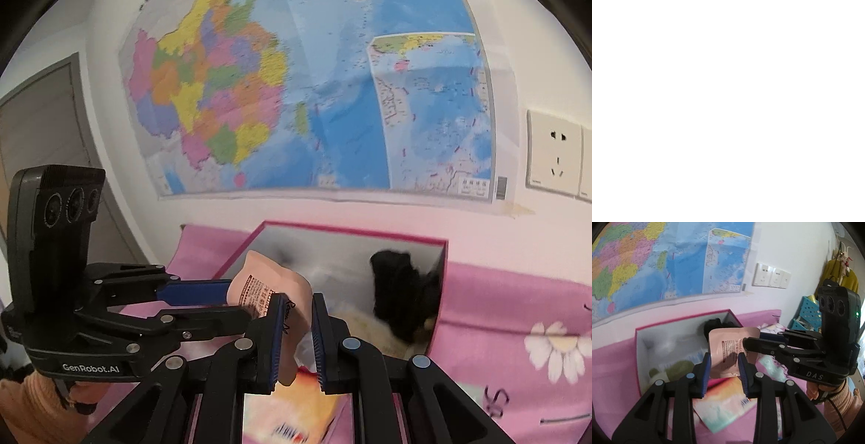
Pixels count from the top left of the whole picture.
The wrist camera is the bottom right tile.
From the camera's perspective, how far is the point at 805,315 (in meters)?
0.630

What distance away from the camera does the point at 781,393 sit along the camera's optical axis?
60mm

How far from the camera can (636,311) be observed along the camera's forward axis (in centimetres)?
20.1

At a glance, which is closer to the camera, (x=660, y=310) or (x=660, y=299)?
(x=660, y=299)

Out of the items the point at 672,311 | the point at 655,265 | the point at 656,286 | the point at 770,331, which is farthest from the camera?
the point at 770,331

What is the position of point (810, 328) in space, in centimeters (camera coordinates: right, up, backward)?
(68.8, 0.1, -62.3)

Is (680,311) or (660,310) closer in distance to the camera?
(660,310)

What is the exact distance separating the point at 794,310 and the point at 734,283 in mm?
624

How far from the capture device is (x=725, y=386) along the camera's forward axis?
0.653 ft

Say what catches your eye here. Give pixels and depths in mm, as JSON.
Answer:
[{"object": "open box", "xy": [643, 345], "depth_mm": 226}]

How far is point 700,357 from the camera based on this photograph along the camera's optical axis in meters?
0.249

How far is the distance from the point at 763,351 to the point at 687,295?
0.762 ft

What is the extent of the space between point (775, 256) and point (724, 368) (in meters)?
0.404

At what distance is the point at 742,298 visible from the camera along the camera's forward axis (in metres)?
0.357

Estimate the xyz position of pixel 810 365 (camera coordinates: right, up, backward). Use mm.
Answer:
(79, -33, -68)

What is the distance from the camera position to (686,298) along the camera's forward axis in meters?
0.260

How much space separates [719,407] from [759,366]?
18.9cm

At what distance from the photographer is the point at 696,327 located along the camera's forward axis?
30.4 centimetres
